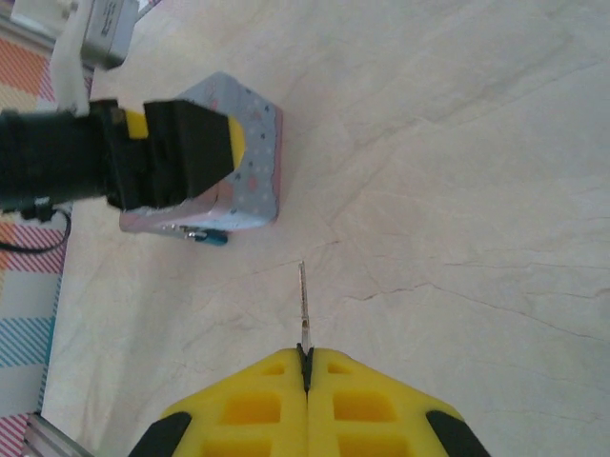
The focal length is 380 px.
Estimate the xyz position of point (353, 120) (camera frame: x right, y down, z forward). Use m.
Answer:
(0.045, -0.093, 0.318)

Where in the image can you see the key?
(304, 303)

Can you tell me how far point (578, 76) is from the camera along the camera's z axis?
0.713 ft

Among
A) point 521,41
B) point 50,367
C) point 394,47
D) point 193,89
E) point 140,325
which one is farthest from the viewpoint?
point 50,367

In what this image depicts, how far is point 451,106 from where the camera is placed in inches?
10.40

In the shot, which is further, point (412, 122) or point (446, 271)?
point (412, 122)

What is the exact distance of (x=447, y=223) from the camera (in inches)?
9.95

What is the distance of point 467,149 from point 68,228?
75.8 centimetres

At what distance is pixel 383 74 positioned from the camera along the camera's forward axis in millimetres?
306

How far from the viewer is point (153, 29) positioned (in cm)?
61.5

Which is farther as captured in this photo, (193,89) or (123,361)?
(123,361)

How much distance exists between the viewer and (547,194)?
0.218m

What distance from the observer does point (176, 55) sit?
21.48 inches

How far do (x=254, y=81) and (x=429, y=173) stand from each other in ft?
0.792

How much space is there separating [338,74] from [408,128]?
3.74 inches

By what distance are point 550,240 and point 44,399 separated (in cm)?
80.9

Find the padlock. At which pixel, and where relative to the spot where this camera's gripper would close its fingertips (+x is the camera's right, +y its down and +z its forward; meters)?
(212, 238), offset (-0.094, -0.026, 0.300)

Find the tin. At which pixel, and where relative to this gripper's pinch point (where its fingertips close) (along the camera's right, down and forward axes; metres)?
(255, 167), offset (-0.042, -0.092, 0.246)

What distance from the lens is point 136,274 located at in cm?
51.7

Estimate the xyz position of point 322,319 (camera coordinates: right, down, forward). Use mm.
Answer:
(18, 73, 306)
